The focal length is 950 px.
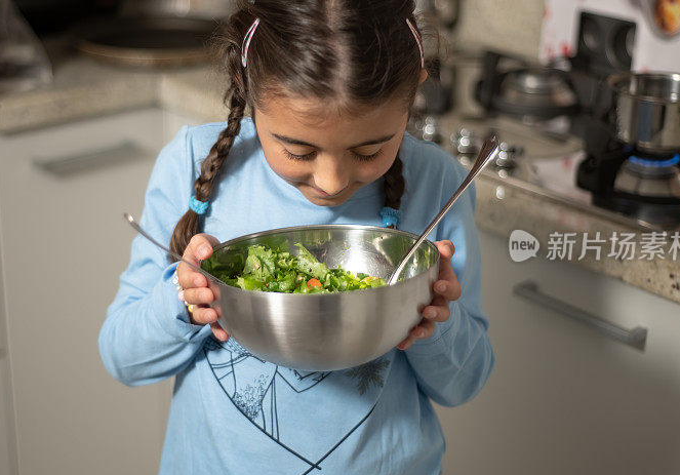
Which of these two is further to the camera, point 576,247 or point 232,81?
point 576,247

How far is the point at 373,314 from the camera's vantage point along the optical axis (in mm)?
728

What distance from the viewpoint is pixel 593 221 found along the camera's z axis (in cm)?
116

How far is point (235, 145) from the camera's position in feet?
3.15

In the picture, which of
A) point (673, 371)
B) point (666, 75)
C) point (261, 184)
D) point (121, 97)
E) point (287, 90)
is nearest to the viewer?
point (287, 90)

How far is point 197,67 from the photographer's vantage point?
167cm

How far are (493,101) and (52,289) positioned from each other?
2.62 feet

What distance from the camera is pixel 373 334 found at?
740mm

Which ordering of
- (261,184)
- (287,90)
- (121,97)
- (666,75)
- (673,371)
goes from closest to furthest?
(287,90), (261,184), (673,371), (666,75), (121,97)

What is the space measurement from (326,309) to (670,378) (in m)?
0.57

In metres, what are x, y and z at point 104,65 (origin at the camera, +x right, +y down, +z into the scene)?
(-0.41, -0.30, 1.65)

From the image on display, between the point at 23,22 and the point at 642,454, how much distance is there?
46.5 inches

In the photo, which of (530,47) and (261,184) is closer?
(261,184)

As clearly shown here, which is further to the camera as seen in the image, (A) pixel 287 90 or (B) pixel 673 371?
(B) pixel 673 371

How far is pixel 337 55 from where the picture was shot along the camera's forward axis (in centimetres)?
77

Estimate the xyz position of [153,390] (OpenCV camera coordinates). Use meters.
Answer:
(-0.35, 0.29, 1.77)

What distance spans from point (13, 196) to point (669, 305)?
0.99m

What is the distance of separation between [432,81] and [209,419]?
62 cm

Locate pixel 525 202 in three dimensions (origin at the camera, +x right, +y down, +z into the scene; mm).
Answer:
(237, -44, 1211)

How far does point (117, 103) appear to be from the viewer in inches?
61.5

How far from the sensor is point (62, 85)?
5.00ft

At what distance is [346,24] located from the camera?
0.78 meters

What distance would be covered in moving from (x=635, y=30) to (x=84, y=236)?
3.18 ft
